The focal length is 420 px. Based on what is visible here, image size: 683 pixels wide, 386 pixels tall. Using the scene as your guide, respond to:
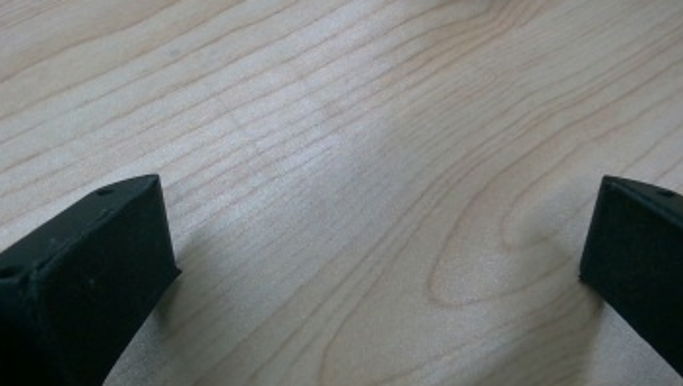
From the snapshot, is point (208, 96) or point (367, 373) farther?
point (208, 96)

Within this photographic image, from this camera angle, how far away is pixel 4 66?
116 millimetres

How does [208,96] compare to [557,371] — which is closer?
[557,371]

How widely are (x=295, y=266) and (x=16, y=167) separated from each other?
74 millimetres

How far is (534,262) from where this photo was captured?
0.308 feet

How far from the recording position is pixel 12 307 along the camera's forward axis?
5.2cm

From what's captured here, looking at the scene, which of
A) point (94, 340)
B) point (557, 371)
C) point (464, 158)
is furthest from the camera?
point (464, 158)

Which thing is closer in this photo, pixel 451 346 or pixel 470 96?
pixel 451 346

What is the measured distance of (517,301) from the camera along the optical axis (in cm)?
9.0

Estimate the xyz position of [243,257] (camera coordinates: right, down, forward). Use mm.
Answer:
(-22, 15, 95)

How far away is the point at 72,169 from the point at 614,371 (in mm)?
131

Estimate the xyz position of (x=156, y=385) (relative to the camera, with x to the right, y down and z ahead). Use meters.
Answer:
(-0.038, 0.039, 0.085)

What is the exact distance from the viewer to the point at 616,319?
8.8 cm

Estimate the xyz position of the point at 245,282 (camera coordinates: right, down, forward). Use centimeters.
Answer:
(-2.1, 2.0, 9.3)

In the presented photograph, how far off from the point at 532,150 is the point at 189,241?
8.7cm

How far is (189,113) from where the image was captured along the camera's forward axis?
0.362 ft

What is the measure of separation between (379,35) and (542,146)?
0.05 metres

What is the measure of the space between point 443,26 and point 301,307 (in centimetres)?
8.8

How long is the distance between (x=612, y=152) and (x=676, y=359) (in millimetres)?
56

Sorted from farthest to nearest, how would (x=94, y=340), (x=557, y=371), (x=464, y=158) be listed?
(x=464, y=158) > (x=557, y=371) > (x=94, y=340)

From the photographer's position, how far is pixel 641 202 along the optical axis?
0.229 ft

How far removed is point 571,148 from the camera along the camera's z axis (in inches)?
4.16

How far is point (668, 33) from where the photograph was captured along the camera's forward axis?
121mm
